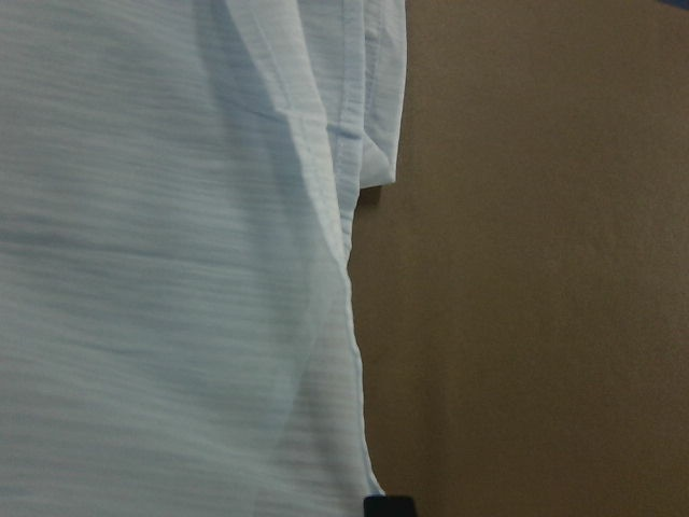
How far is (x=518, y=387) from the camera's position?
20.2 cm

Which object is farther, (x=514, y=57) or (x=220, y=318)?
(x=514, y=57)

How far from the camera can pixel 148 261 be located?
0.184 m

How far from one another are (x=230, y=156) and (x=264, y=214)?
0.090 ft

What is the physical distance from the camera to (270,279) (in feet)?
0.625

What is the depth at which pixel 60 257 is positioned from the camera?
17.8cm

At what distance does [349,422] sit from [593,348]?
11.2cm

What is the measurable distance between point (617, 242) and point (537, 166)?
0.165 feet

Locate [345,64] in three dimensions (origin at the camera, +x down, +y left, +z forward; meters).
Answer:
(-0.084, 0.000, 0.218)

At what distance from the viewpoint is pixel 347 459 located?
0.177 metres

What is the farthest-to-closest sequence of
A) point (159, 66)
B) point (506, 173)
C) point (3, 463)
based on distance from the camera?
1. point (506, 173)
2. point (159, 66)
3. point (3, 463)

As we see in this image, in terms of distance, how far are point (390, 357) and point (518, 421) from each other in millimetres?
58

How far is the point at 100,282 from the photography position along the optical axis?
0.180m

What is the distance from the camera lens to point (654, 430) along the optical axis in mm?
210

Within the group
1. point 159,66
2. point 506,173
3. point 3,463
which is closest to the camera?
point 3,463

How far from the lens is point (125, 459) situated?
168 mm

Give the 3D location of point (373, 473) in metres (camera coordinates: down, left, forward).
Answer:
(0.078, -0.010, 0.179)

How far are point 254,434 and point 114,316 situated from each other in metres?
0.066

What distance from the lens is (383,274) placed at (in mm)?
201

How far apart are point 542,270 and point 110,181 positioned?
17.9cm

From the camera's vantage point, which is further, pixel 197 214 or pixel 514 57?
pixel 514 57

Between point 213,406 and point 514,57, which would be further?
point 514,57

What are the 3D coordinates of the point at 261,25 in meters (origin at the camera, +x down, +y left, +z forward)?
(-0.099, 0.036, 0.212)
